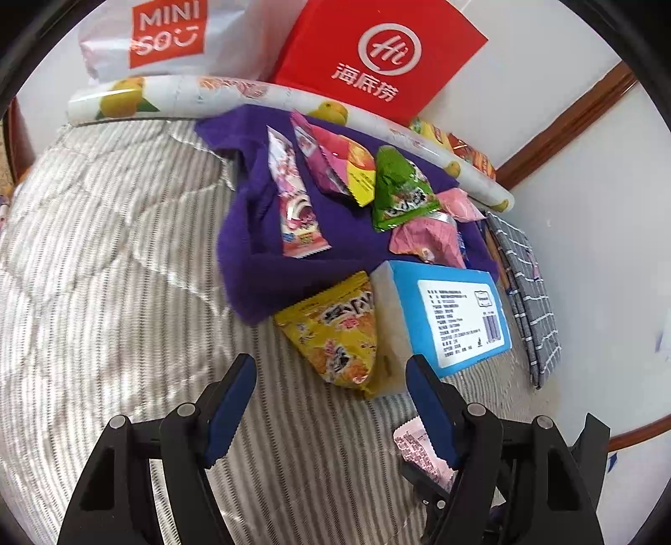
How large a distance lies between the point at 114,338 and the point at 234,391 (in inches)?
4.22

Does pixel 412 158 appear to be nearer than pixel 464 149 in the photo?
Yes

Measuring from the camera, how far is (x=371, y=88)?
0.901 ft

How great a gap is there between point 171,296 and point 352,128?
0.920 ft

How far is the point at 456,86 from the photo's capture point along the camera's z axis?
0.359 metres

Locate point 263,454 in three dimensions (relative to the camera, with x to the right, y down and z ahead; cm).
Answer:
(-4.2, 10.2, 13.4)

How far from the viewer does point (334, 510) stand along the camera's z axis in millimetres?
134

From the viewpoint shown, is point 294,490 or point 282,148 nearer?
point 294,490

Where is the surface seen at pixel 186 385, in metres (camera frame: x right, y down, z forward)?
(-0.088, 0.058, 0.133)

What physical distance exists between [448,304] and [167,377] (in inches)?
7.89

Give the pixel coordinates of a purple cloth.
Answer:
[252, 235]

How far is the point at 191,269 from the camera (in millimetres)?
164

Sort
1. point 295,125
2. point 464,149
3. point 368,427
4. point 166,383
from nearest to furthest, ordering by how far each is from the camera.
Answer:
point 166,383, point 368,427, point 295,125, point 464,149

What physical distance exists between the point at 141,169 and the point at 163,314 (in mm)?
147

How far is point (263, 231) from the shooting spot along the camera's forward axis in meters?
0.196

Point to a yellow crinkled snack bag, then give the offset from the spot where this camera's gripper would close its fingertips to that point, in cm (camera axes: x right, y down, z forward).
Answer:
(336, 331), offset (0.3, -1.1, 2.3)

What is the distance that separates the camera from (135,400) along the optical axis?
112 mm

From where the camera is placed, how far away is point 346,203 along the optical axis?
0.842 feet

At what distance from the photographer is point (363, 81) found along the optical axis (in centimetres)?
26.3
